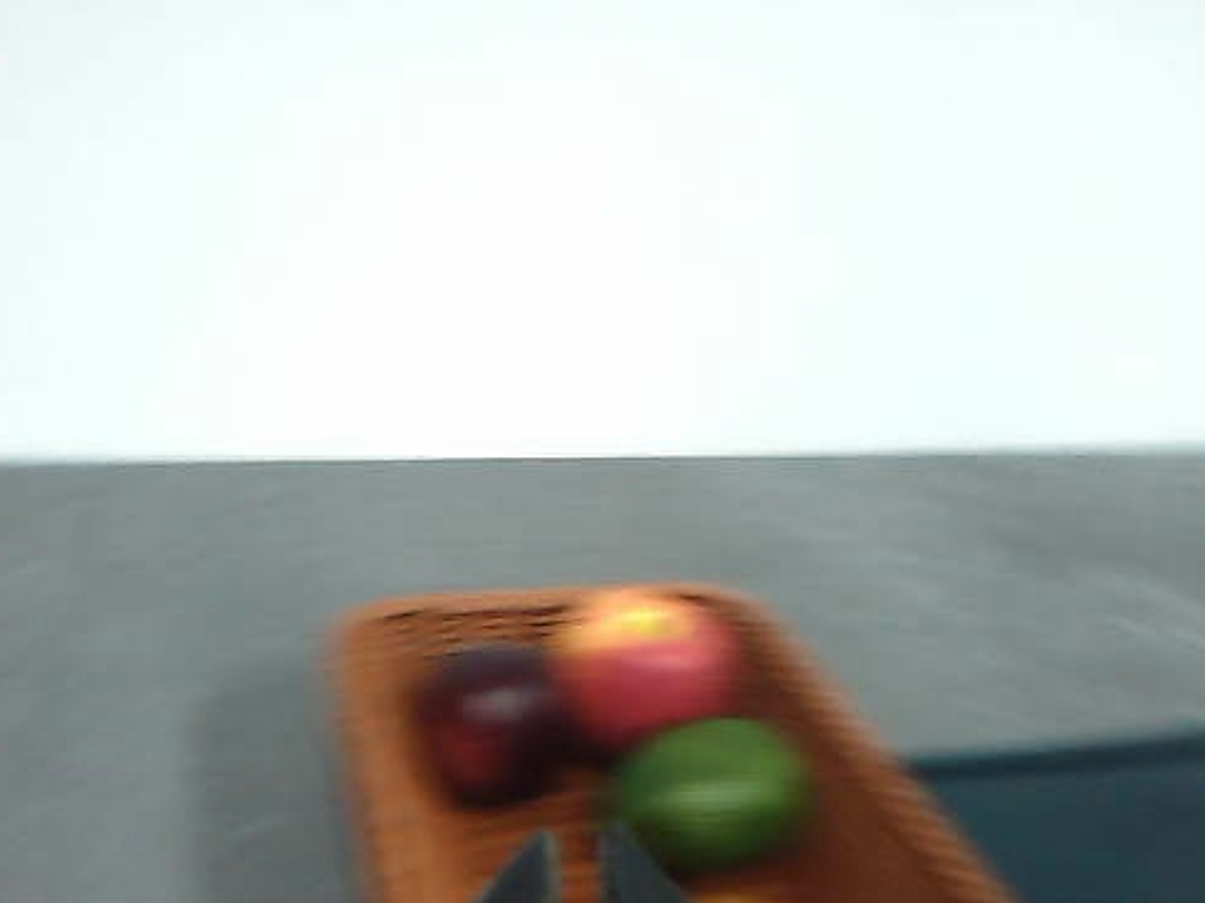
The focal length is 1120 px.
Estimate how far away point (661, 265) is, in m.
0.743
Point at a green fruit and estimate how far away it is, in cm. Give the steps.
Position in the image: (713, 792)
Edge pixels: (689, 727), (728, 865)
Size in the image = √((728 - 689)² + (865 - 727)²) = 143 px
Actual size ≈ 5.2 cm
Depth = focal length · actual size / size in the image = 1120 · 5.2 / 143 = 40.7 cm
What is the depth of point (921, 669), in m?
0.604
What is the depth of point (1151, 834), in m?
0.499
